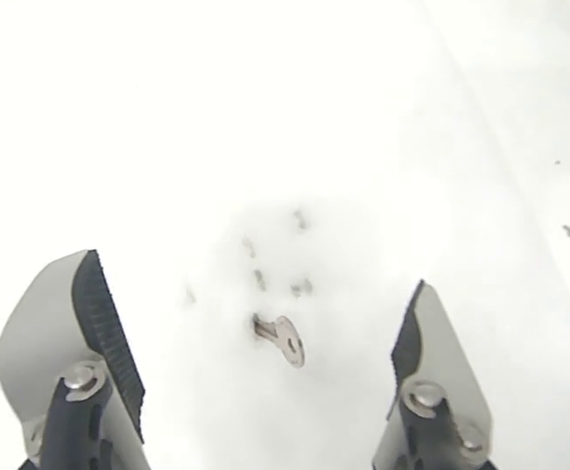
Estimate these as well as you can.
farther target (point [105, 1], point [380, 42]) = point [105, 1]
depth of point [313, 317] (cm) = 17
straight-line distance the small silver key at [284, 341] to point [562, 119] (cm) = 13
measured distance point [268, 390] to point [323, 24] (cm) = 15
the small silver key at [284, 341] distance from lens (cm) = 17
